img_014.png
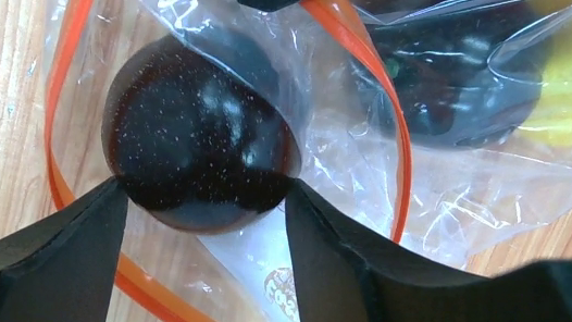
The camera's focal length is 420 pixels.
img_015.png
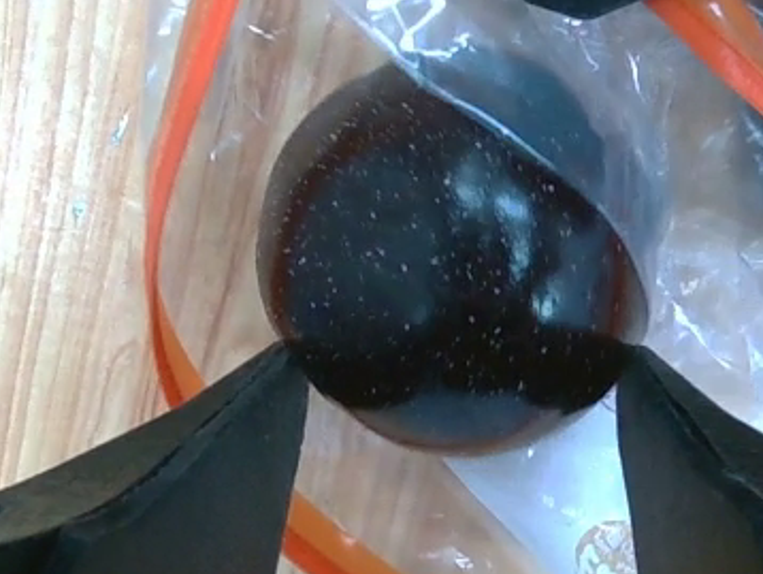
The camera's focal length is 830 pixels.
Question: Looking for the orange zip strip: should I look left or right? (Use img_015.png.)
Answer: left

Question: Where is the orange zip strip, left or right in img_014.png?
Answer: left

